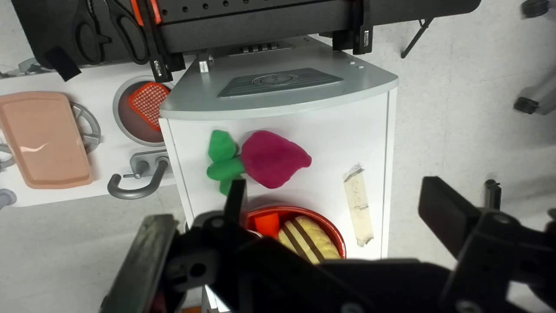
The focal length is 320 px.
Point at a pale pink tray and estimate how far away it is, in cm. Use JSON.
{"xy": [37, 120], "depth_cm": 66.7}
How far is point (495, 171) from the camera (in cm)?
145.5
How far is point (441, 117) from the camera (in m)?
1.307
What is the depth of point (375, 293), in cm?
8.3
